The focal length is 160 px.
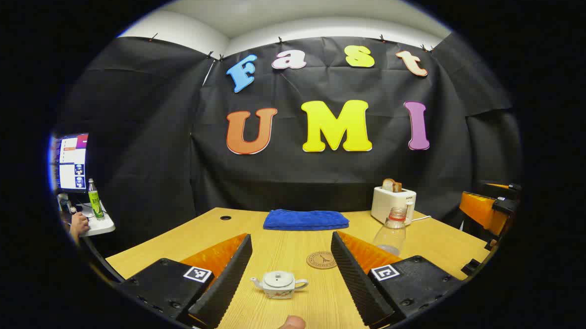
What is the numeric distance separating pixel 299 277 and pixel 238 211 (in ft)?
1.607

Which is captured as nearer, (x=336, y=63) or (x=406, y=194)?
(x=406, y=194)

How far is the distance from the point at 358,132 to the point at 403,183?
1.186 ft

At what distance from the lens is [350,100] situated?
26.93 inches

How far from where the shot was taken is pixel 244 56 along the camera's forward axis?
2.739ft

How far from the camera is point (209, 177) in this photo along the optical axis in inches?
32.06

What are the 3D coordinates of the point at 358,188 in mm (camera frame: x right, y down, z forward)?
(306, 124, 681)

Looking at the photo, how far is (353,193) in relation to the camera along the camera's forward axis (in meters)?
0.687

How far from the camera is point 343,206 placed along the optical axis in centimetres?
69.6

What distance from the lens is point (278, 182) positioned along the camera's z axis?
0.730m

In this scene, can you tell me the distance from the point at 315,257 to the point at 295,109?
2.323 ft

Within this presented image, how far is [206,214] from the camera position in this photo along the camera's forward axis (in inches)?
22.97

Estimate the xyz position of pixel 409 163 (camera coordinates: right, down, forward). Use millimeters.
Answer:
(571, -10, 627)

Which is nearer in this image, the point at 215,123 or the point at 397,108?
the point at 397,108

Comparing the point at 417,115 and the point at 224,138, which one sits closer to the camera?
the point at 417,115

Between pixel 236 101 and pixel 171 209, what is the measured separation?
2.636ft

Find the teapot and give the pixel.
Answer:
(280,285)

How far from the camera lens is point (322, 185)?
0.701 m
